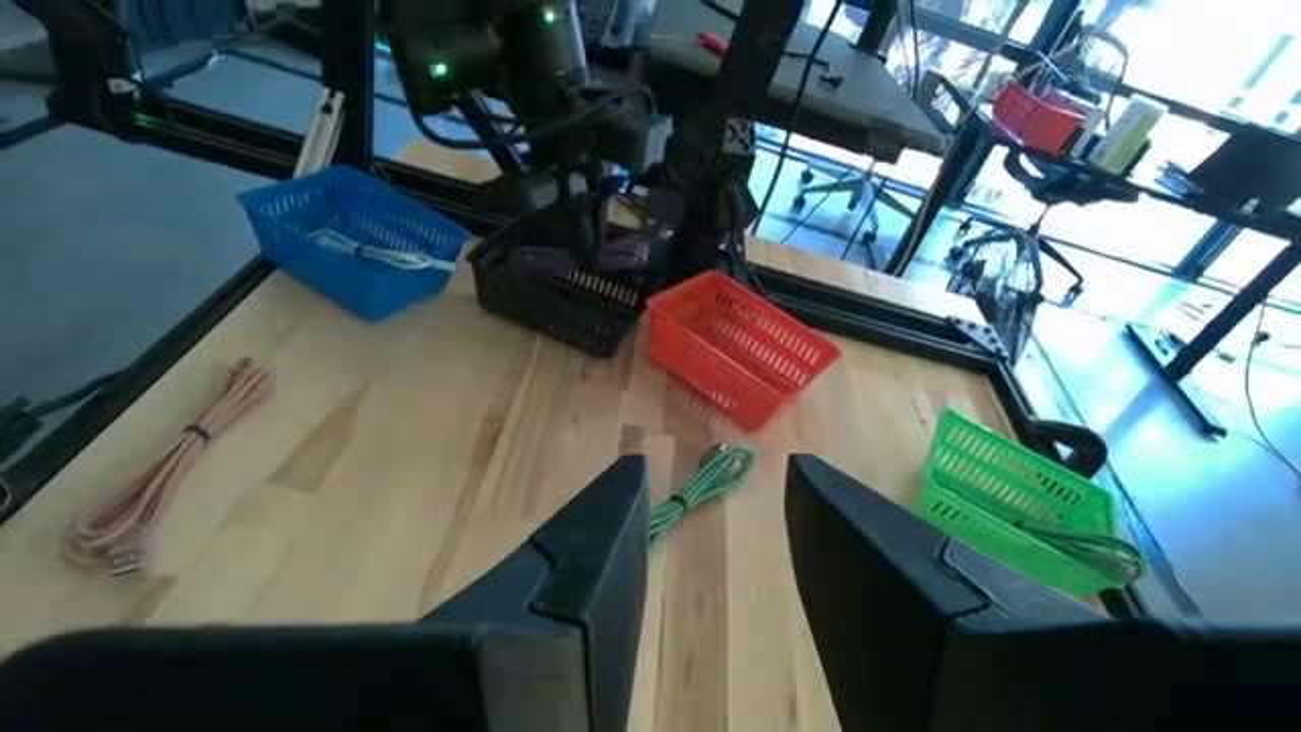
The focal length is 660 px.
Is the red basket near column 712, row 314 too wide for a parallel gripper with a 0.082 meters stroke?
yes
quick one: does the black basket near column 580, row 306 move right or left to get to the green basket near column 990, row 486?
right
Across the image, toward the red basket near column 712, row 314, which way does the green basket near column 990, row 486 need to go? Left or right?
left
With the black basket near column 580, row 306 as the reference, is the green basket near column 990, row 486 down or up on screen?
down
To reach the green basket near column 990, row 486, which vertical direction in the picture must the red basket near column 712, row 314 travel?
down
